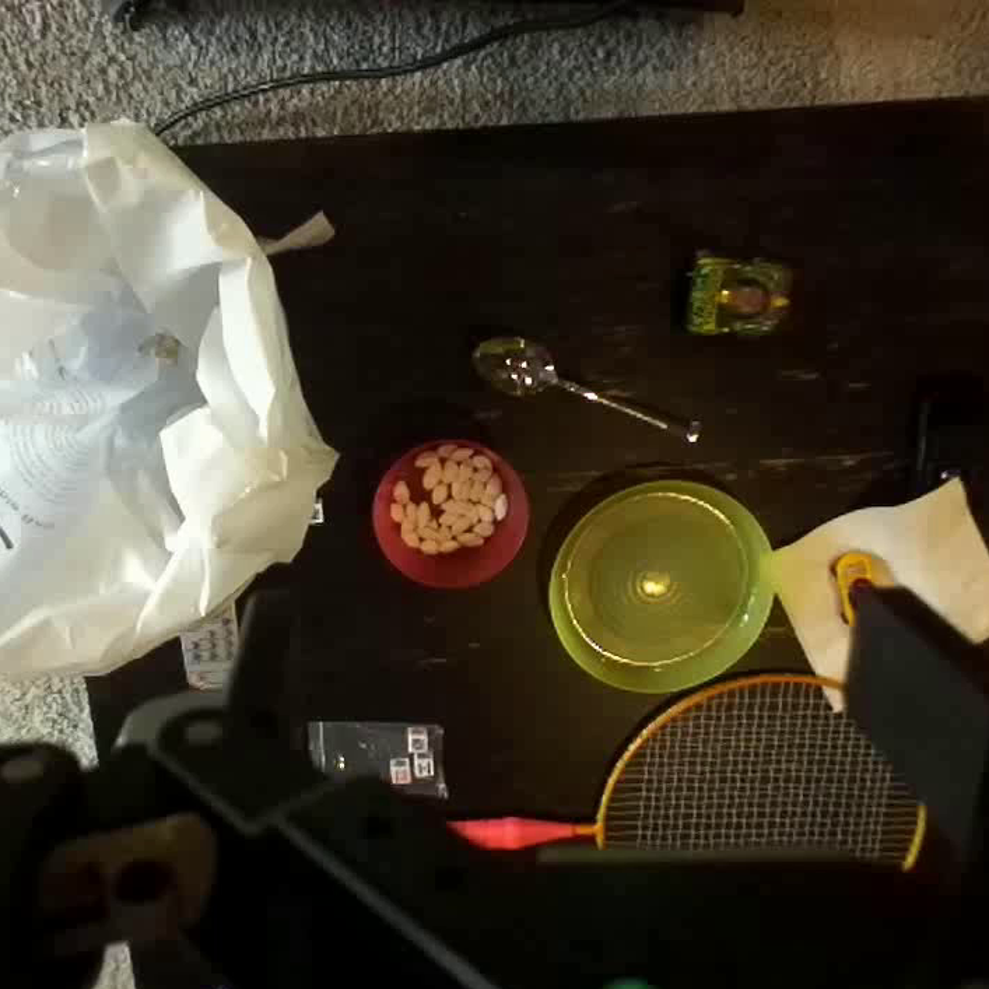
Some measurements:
Width across the green plate near (660, 558), please. In centimetres, please.
=> Around 18.7 centimeters
Estimate the distance from the camera to the bowl near (452, 571). In centimetres, please.
=> Around 85.0 centimeters
The white paper near (939, 553) from the green plate near (660, 558), distance (centimetres)?
=> Around 22.9 centimeters
